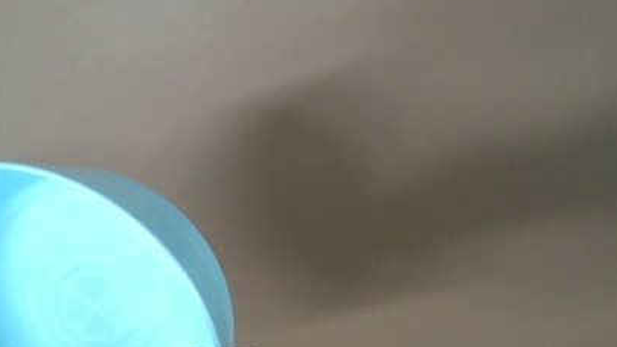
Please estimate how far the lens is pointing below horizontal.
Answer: 70 deg.
